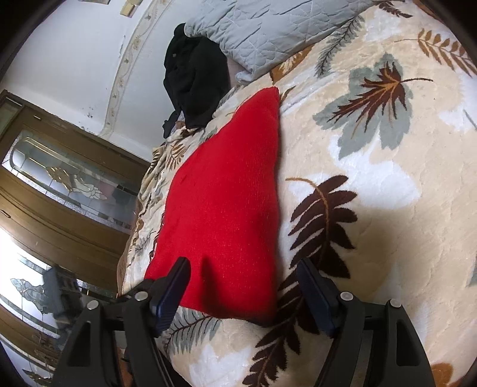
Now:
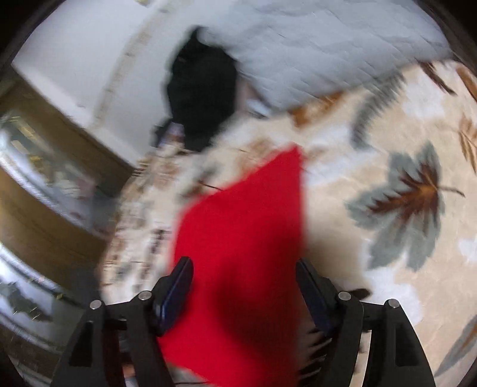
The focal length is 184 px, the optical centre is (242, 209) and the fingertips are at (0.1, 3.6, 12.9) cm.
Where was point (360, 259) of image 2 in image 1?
[332, 152]
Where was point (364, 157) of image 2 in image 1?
[327, 80]
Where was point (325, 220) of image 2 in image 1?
[296, 133]
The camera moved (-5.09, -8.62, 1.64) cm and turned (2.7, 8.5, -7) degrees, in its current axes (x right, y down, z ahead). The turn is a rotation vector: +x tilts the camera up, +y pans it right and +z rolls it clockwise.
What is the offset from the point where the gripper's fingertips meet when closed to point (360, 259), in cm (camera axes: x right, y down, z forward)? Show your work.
Match in image 1: (332, 152)
Lens distortion: too large to triangulate
Depth: about 14.9 cm
Right of the camera: about 11.7 cm
Down from the camera: about 5.0 cm
Offset = (right, down, depth) - fingertips = (11.7, 5.0, 14.9) - (0.1, 3.6, 12.9) = (11.6, 1.4, 2.0) cm
Between the fingers? no
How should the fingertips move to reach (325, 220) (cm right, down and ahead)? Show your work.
Match in image 1: (296, 133)
Lens distortion: too large to triangulate
Depth: about 19.5 cm
Right of the camera: about 9.5 cm
Down from the camera: about 1.2 cm
Offset = (right, down, depth) - fingertips = (9.5, 1.2, 19.5) - (0.1, 3.6, 12.9) = (9.4, -2.4, 6.6) cm
Between the fingers? no
